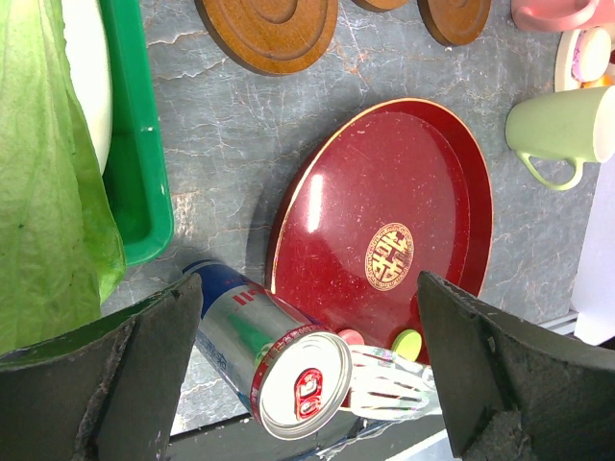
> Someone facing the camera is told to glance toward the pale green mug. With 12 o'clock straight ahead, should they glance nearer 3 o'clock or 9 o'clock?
9 o'clock
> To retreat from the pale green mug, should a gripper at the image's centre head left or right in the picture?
left
